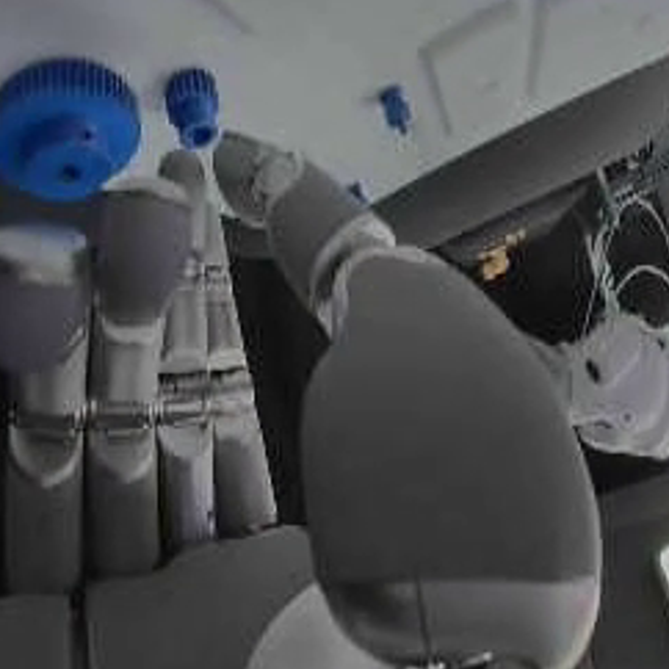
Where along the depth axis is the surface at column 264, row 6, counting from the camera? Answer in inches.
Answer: 4.0 inches
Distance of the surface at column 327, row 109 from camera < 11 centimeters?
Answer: no
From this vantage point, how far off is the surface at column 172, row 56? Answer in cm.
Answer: 11.3 centimeters
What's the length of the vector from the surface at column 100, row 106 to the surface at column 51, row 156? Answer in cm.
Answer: 2.3 centimeters
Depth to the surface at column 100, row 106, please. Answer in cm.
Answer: 10.2 centimeters
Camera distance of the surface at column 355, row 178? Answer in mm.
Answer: 283 millimeters
